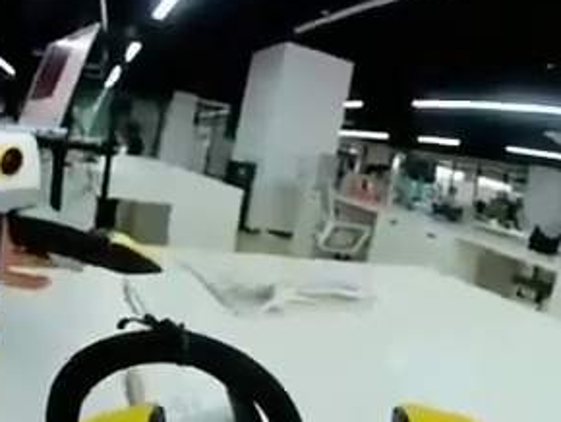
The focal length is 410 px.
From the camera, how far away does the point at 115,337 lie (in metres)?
0.128

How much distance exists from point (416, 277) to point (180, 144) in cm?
496.7

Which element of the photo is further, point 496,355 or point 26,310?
point 496,355

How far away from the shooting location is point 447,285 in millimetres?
902

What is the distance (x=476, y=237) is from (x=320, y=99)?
272.3 cm

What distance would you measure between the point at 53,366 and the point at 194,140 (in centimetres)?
542.0

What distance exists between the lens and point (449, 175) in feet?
15.257

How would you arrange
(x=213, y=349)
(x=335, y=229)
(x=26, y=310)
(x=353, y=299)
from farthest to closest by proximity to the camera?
(x=335, y=229) → (x=353, y=299) → (x=26, y=310) → (x=213, y=349)

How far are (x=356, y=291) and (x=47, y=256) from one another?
45.4 centimetres

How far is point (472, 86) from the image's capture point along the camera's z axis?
14.557 ft

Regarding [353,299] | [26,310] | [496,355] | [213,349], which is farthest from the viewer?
[353,299]

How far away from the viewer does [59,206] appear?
0.981 meters

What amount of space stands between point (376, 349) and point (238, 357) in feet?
1.197

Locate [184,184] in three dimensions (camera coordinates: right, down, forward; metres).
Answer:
(-0.537, -0.150, 2.255)

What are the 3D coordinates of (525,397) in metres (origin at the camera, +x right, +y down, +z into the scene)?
(0.275, 0.205, 0.363)

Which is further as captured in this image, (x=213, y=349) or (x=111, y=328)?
(x=111, y=328)

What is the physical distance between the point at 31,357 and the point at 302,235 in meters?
3.812

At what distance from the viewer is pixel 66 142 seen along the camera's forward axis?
0.916 metres

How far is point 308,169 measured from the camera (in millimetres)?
4786

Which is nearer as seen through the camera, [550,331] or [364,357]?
[364,357]

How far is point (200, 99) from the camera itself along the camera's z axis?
543.9cm

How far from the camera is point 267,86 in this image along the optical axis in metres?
4.864

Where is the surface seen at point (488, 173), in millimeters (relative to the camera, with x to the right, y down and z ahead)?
(2554, -492, 4572)
